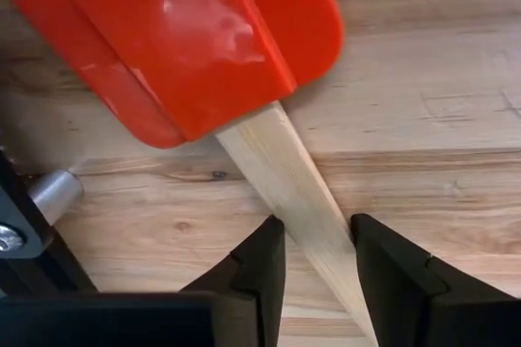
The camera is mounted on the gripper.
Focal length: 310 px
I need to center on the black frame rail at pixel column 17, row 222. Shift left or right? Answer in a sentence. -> The black frame rail at pixel column 17, row 222 lies to the gripper's left.
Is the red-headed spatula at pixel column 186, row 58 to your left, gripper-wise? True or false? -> True.
